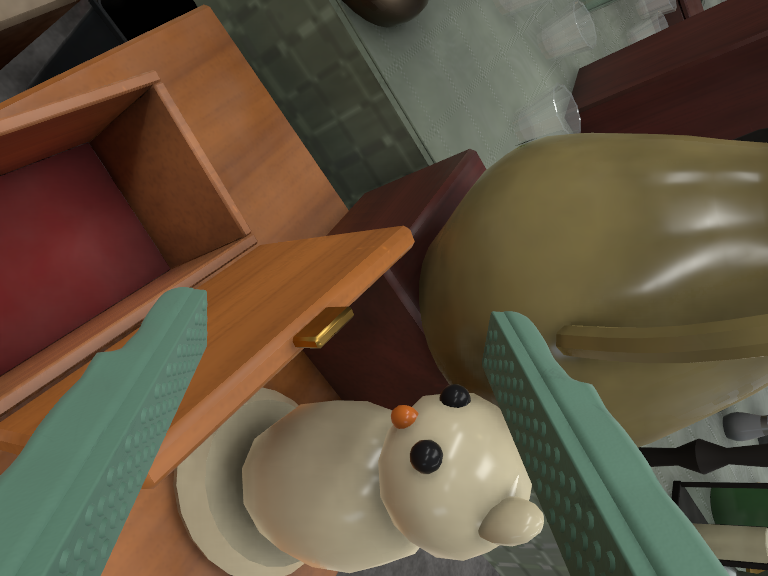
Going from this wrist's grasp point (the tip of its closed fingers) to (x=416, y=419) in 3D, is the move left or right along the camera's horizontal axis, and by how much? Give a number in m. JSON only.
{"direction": "right", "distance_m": 0.025}

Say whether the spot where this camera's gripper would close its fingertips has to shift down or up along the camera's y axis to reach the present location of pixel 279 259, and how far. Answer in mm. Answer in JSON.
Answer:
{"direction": "up", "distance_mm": 26}

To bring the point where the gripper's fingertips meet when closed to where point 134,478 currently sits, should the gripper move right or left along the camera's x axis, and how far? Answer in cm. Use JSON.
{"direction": "left", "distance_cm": 3.4}

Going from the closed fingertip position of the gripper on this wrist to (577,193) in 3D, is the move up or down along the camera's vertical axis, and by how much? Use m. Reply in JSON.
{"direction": "up", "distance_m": 0.060}

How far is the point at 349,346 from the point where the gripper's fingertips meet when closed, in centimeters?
29.2

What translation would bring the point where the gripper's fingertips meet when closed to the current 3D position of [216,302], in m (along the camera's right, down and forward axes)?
(-0.070, -0.004, 0.124)

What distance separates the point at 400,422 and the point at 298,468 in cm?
7.5

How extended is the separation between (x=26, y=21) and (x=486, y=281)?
1.137 ft

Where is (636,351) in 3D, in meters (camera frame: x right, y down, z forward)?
(0.106, 0.027, 0.259)

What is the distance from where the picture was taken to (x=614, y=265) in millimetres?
300

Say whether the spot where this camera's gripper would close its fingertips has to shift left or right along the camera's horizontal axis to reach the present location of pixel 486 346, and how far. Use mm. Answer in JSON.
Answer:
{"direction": "right", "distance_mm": 37}

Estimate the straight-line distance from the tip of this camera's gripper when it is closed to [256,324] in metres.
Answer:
0.090

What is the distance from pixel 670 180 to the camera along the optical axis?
303 millimetres

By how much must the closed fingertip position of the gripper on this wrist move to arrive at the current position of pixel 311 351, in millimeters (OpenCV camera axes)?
(-48, 39, 317)

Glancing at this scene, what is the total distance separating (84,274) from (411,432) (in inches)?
8.82

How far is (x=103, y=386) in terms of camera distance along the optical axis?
0.368 ft

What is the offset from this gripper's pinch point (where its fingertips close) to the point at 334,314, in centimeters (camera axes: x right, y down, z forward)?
(-1.0, -0.1, 7.0)

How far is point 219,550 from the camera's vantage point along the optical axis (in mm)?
392

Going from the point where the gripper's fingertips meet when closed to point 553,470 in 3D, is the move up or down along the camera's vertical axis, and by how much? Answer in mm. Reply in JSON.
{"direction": "down", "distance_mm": 23}

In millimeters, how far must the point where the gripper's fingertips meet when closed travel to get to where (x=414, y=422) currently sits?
144
